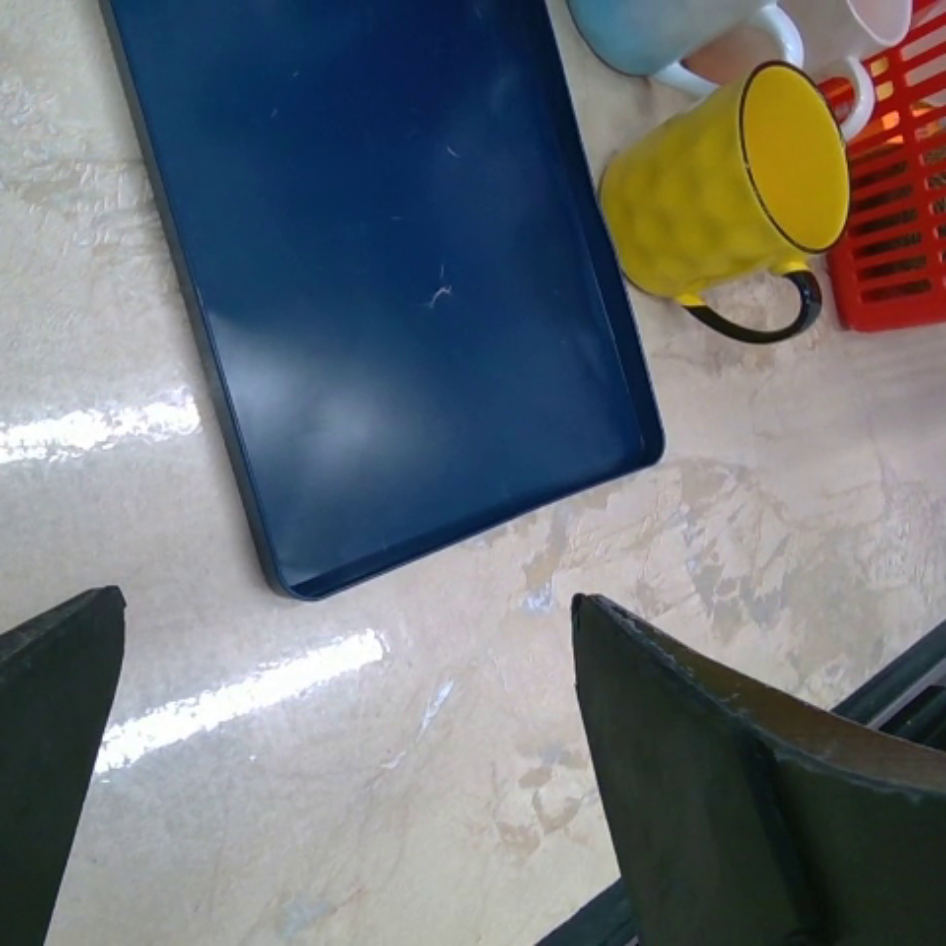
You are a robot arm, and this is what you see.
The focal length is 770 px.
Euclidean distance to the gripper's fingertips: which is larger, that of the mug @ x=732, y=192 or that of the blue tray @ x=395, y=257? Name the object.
The mug.
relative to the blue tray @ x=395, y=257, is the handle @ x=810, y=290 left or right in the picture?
Right.
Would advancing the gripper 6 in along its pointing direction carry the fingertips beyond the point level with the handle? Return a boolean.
False
